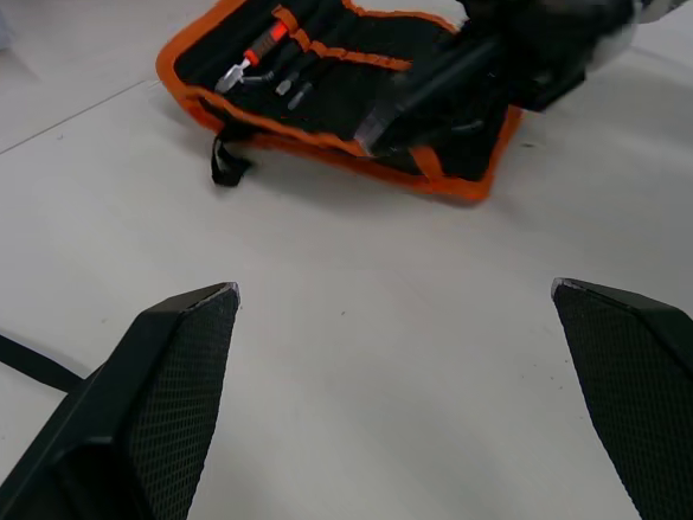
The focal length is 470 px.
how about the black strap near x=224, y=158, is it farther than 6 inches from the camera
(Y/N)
Y

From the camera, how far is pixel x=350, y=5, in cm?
About 33.0 centimetres from the camera.

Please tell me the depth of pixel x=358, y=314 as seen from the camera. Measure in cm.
I'd estimate 20.2 centimetres.

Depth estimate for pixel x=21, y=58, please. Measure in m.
Looks like 0.366 metres.

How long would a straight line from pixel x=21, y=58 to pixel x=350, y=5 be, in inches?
10.3 inches or so.

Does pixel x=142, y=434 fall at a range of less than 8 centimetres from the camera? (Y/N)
Y

